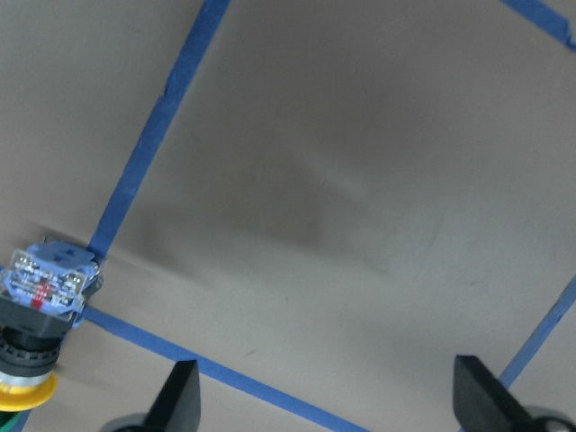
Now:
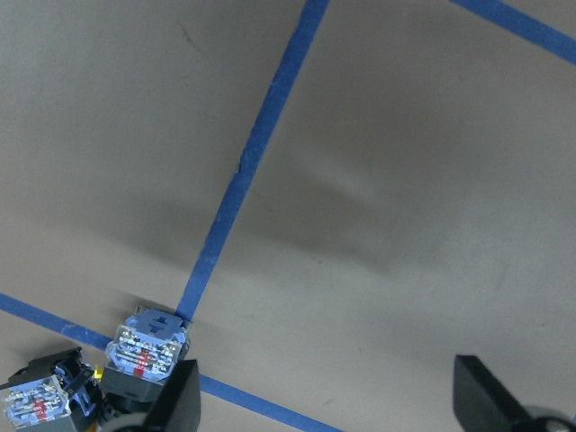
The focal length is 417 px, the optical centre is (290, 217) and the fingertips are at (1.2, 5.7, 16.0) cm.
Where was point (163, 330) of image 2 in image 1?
[68, 261]
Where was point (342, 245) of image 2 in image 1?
[273, 186]
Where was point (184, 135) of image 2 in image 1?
[105, 48]
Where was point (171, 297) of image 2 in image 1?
[84, 230]
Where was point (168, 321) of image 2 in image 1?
[77, 254]
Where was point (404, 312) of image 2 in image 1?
[335, 261]
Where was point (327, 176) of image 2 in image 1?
[260, 110]
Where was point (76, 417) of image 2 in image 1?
out of view
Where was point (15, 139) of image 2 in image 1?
out of view
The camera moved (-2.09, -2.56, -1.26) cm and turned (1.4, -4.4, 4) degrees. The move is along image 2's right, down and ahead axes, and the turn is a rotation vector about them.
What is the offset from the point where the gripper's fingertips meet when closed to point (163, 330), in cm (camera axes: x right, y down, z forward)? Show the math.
Same point in image 1: (68, 261)
Lens distortion: small
Corrected for the turn = (68, 261) rotated by (-1.4, 4.4, -4) degrees = (111, 283)
Shift in x = 111 - 163 = -52 px
Pixels from centre = 111 - 290 = -179 px
Depth = (focal length * move right - pixels from centre * move ahead) / shift = (417 * (-2.09) - (-179) * (-1.26)) / (-52) = (-871.53 - 225.54) / (-52) = -1097.07 / (-52) = 21.1 cm
Right of the camera = (x - centre x) * depth / focal length = (163 - 290) * 21.1 / 417 = -6.4 cm
Down from the camera = (y - centre y) * depth / focal length = (330 - 217) * 21.1 / 417 = 5.7 cm
From the fingertips = (right, down, depth) - fingertips = (-6.4, 5.7, 21.1) - (1.2, 5.7, 16.0) = (-7.6, 0.0, 5.1) cm
Would the fingertips close on that exact spot? no
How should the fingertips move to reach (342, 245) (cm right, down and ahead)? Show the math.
Same point in image 1: (273, 186)
Lens distortion: small
Corrected for the turn = (273, 186) rotated by (-1.4, 4.4, -4) degrees = (303, 196)
Shift in y = 196 - 245 = -49 px
Pixels from centre = 196 - 217 = -21 px
Depth = (focal length * move down - pixels from centre * move ahead) / shift = (417 * (-2.56) - (-21) * (-1.26)) / (-49) = (-1067.52 - 26.46) / (-49) = -1093.98 / (-49) = 22.3 cm
Right of the camera = (x - centre x) * depth / focal length = (342 - 290) * 22.3 / 417 = 2.8 cm
Down from the camera = (y - centre y) * depth / focal length = (245 - 217) * 22.3 / 417 = 1.5 cm
From the fingertips = (right, down, depth) - fingertips = (2.8, 1.5, 22.3) - (1.2, 5.7, 16.0) = (1.6, -4.2, 6.3) cm
Would the fingertips close on that exact spot? no
